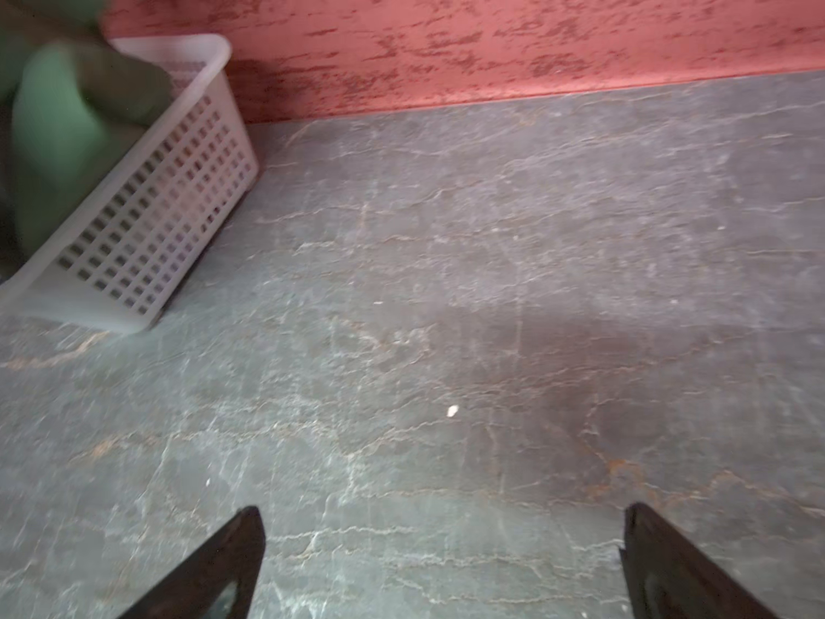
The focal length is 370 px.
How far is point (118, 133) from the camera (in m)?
0.25
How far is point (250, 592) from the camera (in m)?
0.09
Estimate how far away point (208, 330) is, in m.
0.31
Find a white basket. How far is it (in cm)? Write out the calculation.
Position in the image: (110, 265)
Edges: (56, 320), (226, 40)
Size in pixels = √((226 − 56)² + (320 − 40)²) = 328 px
Physical size ≈ 23.7 cm
Depth = focal length × physical size ÷ size in pixels = 370 × 23.7 ÷ 328 = 26.7 cm
